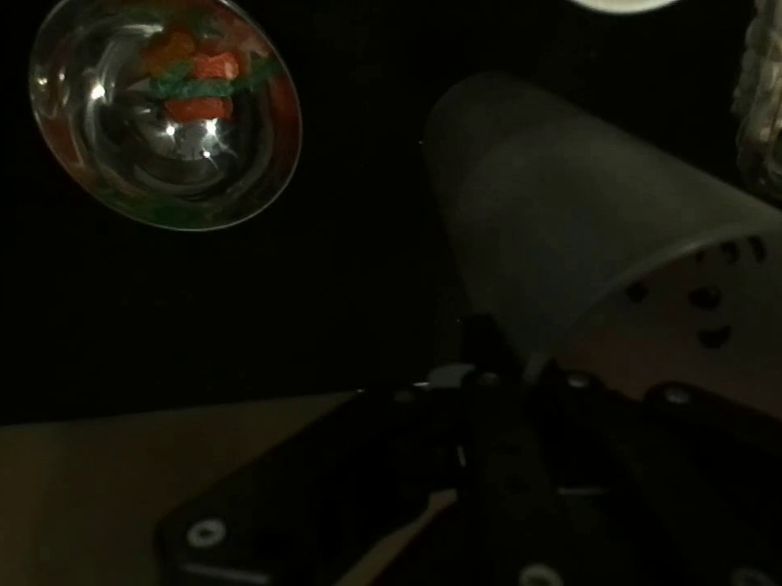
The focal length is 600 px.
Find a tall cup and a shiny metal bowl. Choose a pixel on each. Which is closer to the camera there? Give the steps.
Tall cup: at (586, 196), depth: about 14.5 cm
Shiny metal bowl: at (104, 155), depth: about 29.1 cm
Comparison: 14.5 < 29.1
Closer to the camera: tall cup
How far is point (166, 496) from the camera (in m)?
0.429
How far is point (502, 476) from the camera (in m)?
0.090
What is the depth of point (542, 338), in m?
0.134
